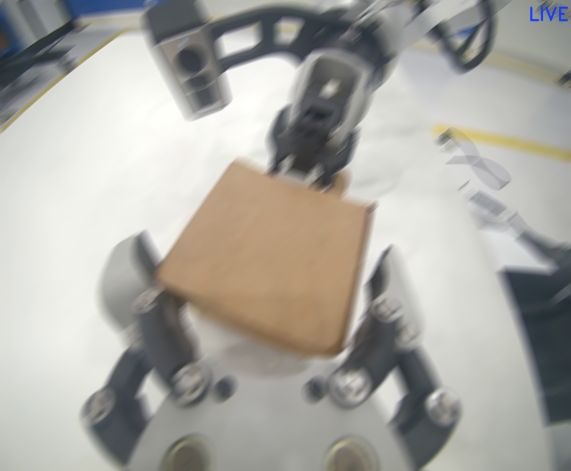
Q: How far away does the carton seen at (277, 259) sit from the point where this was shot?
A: Roughly 0.093 m.
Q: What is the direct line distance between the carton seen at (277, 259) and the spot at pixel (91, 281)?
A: Roughly 0.163 m.
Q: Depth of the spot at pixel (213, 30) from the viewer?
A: Roughly 0.121 m.
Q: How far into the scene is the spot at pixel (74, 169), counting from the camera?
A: Roughly 0.219 m.
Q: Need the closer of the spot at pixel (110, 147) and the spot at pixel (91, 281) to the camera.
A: The spot at pixel (91, 281).
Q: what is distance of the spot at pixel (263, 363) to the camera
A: Roughly 0.144 m.
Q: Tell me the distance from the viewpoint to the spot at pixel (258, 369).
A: Roughly 0.142 m.
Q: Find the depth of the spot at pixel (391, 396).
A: Roughly 0.137 m.
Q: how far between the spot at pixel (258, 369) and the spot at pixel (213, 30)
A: Roughly 0.216 m.
